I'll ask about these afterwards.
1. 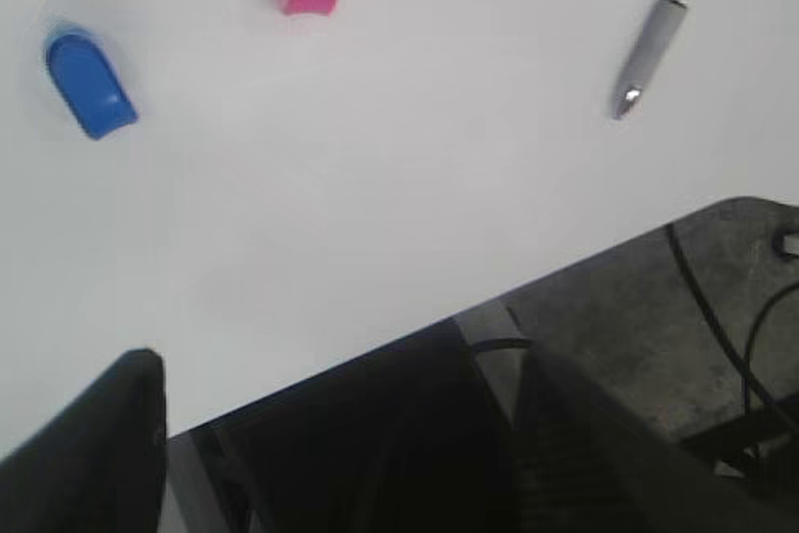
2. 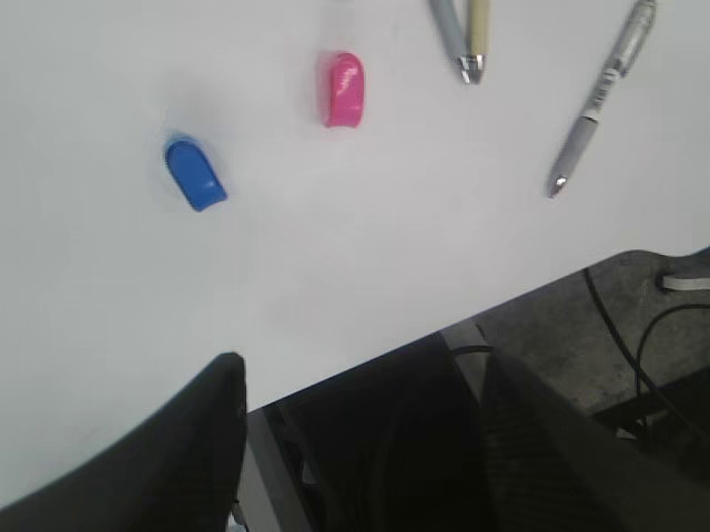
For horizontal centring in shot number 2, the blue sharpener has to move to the right.
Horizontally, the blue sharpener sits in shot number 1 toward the left.
